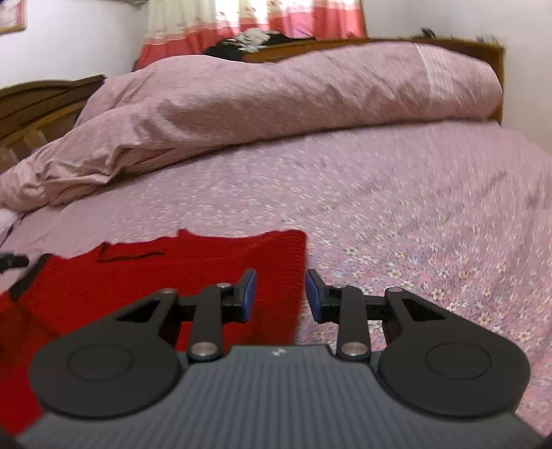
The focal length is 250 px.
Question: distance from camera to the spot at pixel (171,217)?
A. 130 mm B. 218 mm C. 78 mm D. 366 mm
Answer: D

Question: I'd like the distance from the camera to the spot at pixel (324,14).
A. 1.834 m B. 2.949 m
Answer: A

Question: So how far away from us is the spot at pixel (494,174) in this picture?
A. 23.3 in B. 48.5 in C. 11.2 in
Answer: C

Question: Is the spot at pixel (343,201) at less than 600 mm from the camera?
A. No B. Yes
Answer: B

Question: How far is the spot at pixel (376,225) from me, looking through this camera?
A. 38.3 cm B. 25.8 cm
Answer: B

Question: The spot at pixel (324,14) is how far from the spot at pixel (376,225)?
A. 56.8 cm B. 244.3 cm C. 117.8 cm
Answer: B

